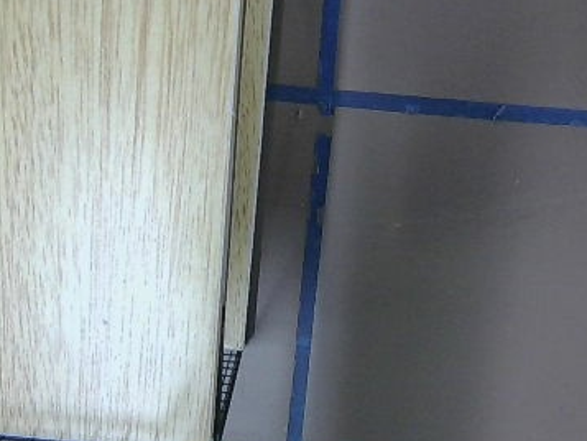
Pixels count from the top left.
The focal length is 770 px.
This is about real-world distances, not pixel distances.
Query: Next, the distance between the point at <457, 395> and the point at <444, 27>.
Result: They're about 23.8 cm apart.
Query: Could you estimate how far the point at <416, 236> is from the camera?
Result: Roughly 48.6 cm.
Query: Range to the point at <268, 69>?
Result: About 46.3 cm.
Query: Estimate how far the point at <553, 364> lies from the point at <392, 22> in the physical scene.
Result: Somewhere around 24.4 cm.
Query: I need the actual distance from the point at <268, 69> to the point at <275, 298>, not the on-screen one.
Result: ~14.4 cm
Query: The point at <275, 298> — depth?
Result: 49.8 cm or so.
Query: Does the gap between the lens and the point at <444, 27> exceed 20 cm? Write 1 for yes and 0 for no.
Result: 1
